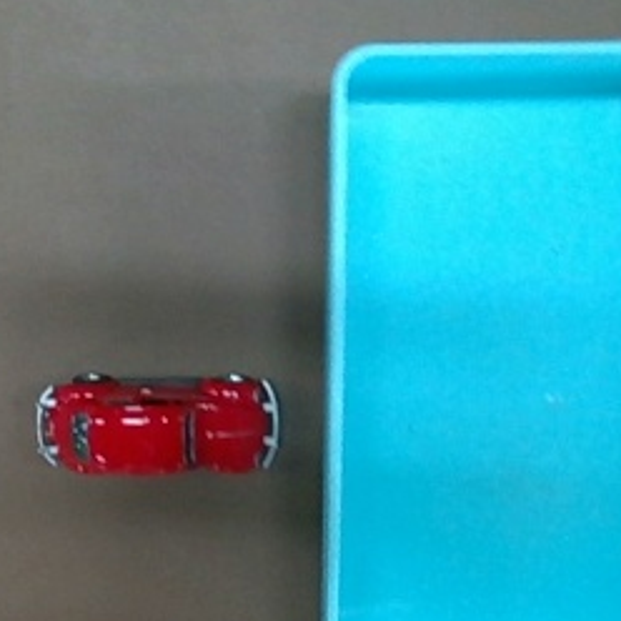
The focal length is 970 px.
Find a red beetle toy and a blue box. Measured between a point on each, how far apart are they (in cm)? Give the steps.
Red beetle toy: pixel (156, 429), depth ≈ 44.3 cm
Blue box: pixel (544, 404), depth ≈ 47.1 cm
Gap in the image plane ≈ 18.9 cm
Depth gap = 47.1 - 44.3 = 2.8 cm
Straight-line distance = √(gap in the image plane² + depth gap²) = √(18.9² + 2.8²) = 19.1 cm
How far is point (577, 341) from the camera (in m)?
0.464
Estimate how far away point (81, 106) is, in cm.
45.2
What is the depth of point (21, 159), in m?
0.457
